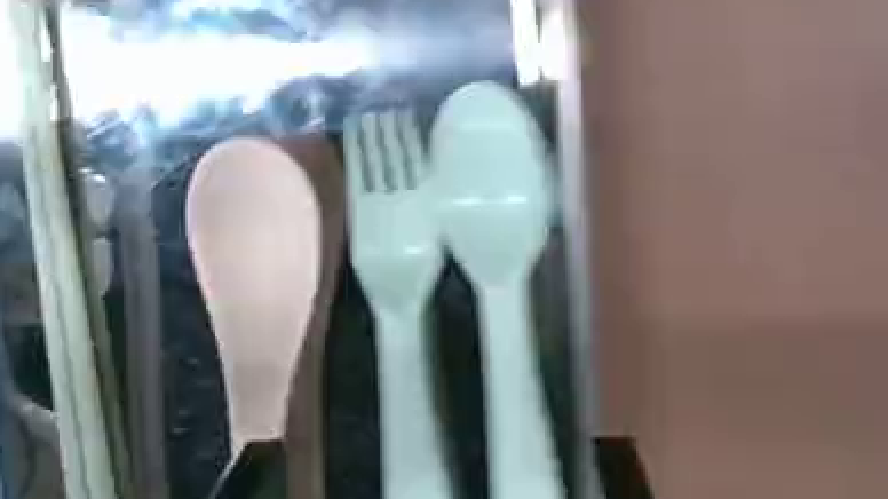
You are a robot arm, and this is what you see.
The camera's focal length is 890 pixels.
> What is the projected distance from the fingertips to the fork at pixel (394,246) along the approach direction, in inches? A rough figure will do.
About 4 inches.
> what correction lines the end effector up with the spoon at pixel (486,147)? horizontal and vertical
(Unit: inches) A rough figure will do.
About 0 inches to the right and 2 inches up.
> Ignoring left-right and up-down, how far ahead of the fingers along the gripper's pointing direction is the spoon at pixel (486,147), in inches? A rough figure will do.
4 inches forward.
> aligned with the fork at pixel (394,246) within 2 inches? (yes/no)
Yes
